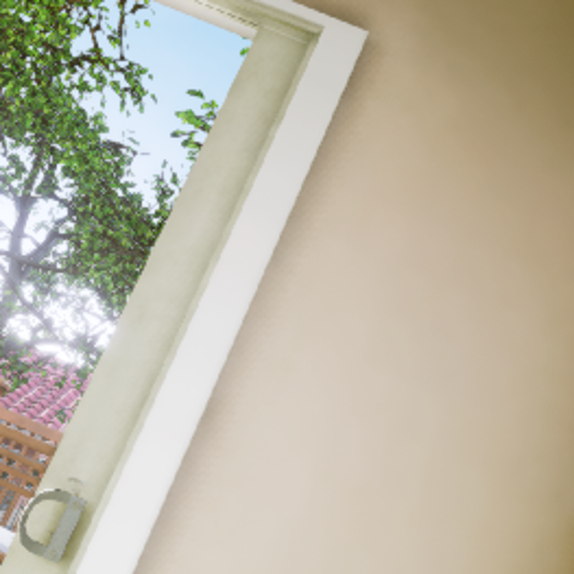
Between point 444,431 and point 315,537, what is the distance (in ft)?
1.14

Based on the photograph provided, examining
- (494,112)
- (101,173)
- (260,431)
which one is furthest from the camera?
(101,173)

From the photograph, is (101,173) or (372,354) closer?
(372,354)

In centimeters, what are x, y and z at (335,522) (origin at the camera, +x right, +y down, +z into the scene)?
(10, 48, 139)

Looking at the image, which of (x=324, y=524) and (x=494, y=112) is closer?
(x=324, y=524)

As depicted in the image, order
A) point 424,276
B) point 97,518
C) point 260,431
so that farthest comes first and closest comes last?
point 424,276 > point 260,431 > point 97,518

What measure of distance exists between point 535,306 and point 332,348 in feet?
1.51

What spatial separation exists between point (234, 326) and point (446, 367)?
0.46 m

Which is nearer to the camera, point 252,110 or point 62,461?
point 62,461

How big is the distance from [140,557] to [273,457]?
1.07 feet

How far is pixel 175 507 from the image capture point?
1.37 meters

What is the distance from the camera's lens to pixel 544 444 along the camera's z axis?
1464 millimetres

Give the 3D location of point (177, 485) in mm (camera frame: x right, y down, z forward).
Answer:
(-222, 404, 1383)

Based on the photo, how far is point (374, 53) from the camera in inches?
66.6

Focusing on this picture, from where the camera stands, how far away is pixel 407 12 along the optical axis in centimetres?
173

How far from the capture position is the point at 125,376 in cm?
143

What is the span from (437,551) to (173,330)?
703mm

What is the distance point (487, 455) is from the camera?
4.75ft

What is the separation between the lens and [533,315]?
5.05 ft

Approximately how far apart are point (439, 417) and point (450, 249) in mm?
375

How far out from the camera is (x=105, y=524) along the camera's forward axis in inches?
52.1

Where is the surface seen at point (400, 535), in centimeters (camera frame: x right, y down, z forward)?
(23, 51, 139)

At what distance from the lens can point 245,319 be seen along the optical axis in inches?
58.6
